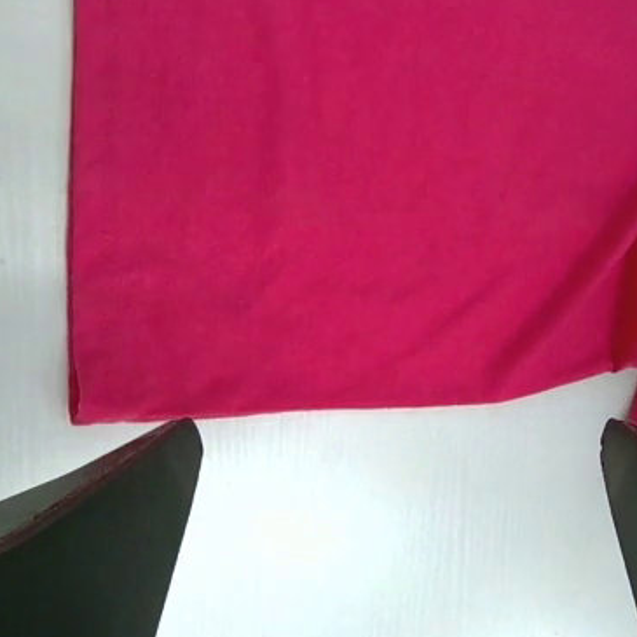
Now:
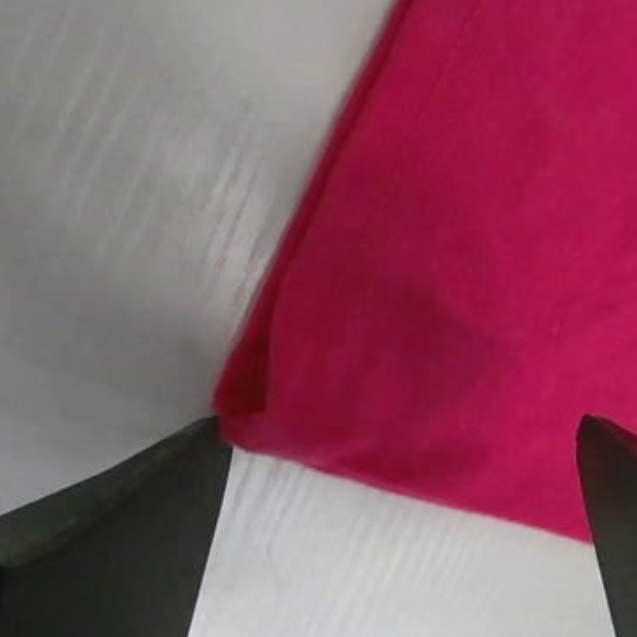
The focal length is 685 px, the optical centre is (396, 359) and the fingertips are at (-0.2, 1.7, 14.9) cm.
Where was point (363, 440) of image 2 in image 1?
[154, 398]
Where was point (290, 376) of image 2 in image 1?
[93, 381]
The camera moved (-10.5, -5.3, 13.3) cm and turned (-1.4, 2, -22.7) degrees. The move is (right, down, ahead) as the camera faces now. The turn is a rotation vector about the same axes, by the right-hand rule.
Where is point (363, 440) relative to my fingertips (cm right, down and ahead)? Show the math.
Same point in image 1: (154, 398)
Lens distortion: small
Corrected for the turn = (154, 398) rotated by (1.4, -2, 22.7) degrees = (134, 280)
Shift in x = 134 - 363 = -229 px
Pixels from centre = 134 - 396 = -262 px
Depth = (focal length × move right - pixels from centre × move ahead) / shift = (685 × (-10.5) - (-262) × 13.3) / (-229) = (-7192.5 - (-3484.6)) / (-229) = -3707.9 / (-229) = 16.2 cm
Right of the camera = (x - centre x) × depth / focal length = (363 - 396) × 16.2 / 685 = -0.8 cm
Down from the camera = (y - centre y) × depth / focal length = (440 - 359) × 16.2 / 685 = 1.9 cm
Offset = (right, down, depth) - fingertips = (-0.8, 1.9, 16.2) - (-0.2, 1.7, 14.9) = (-0.6, 0.2, 1.3) cm
Would closing now pinch that exact spot? maybe
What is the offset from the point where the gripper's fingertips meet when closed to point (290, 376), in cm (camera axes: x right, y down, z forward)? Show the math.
Same point in image 1: (93, 381)
Lens distortion: small
Corrected for the turn = (93, 381) rotated by (1.4, -2, 22.7) degrees = (83, 239)
Shift in x = 83 - 290 = -207 px
Pixels from centre = 83 - 396 = -313 px
Depth = (focal length × move right - pixels from centre × move ahead) / shift = (685 × (-10.5) - (-313) × 13.3) / (-207) = (-7192.5 - (-4162.9)) / (-207) = -3029.6 / (-207) = 14.6 cm
Right of the camera = (x - centre x) × depth / focal length = (290 - 396) × 14.6 / 685 = -2.3 cm
Down from the camera = (y - centre y) × depth / focal length = (376 - 359) × 14.6 / 685 = 0.4 cm
Offset = (right, down, depth) - fingertips = (-2.3, 0.4, 14.6) - (-0.2, 1.7, 14.9) = (-2.1, -1.3, -0.3) cm
Would closing now pinch that exact spot? maybe
